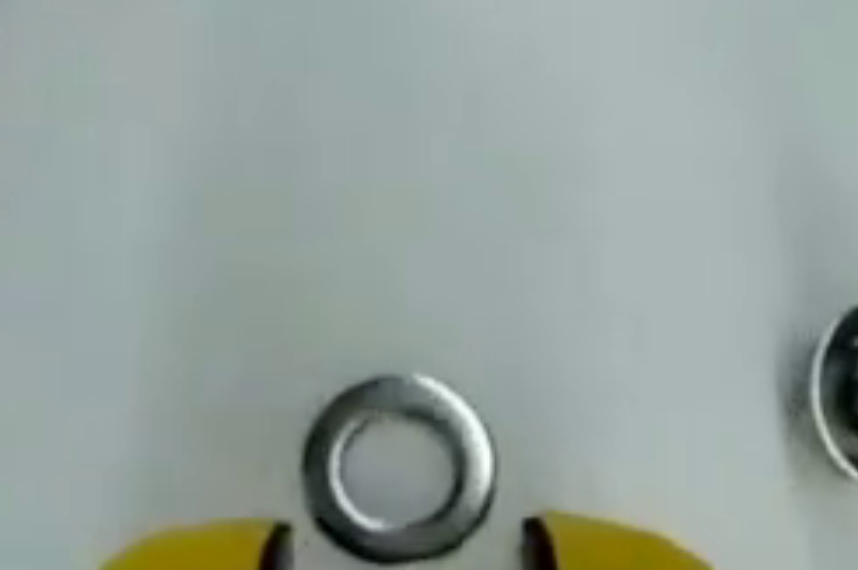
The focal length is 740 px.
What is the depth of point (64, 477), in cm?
13.8
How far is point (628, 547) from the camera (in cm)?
9.0
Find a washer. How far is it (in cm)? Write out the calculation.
Position in the image: (425, 400)
Opposite edges: (302, 468), (495, 468)
Size in pixels = 495 - 302 = 193 px
True size ~ 3.6 cm
Distance from the camera = focal length * true size / size in pixels = 740 * 3.6 / 193 = 13.8 cm
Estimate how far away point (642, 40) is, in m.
0.170
